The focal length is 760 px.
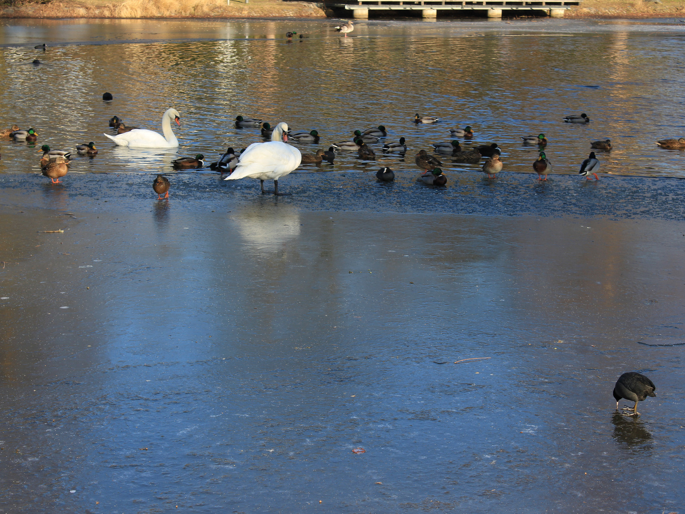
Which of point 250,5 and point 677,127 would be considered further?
point 250,5

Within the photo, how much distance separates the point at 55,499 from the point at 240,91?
74.8 ft

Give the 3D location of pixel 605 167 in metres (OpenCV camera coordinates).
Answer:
(5.00, -1.70, 14.46)

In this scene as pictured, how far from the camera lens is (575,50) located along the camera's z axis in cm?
3792

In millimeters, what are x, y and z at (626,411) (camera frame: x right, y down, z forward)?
(1933, 1047, 5160)

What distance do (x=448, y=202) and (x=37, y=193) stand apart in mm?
6066

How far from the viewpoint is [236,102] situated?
76.5 feet

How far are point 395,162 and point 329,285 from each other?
8063 mm

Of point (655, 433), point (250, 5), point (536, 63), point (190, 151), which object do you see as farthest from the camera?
point (250, 5)

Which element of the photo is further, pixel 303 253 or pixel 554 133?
pixel 554 133

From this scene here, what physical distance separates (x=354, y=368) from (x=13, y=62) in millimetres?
30486

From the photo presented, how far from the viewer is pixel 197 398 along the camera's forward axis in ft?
17.1

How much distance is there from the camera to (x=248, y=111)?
855 inches

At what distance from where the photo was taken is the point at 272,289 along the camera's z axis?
287 inches

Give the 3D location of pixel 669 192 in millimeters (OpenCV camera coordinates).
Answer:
(4972, -973, 11544)

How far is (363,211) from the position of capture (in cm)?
1039

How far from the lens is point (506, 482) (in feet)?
14.2

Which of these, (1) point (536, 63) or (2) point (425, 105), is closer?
(2) point (425, 105)

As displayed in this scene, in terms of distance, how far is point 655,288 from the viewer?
7400 millimetres

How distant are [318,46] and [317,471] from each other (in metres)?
38.0

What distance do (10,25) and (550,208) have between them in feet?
161

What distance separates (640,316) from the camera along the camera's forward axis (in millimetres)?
6723

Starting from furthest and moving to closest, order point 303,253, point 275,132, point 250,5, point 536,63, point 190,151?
point 250,5
point 536,63
point 190,151
point 275,132
point 303,253
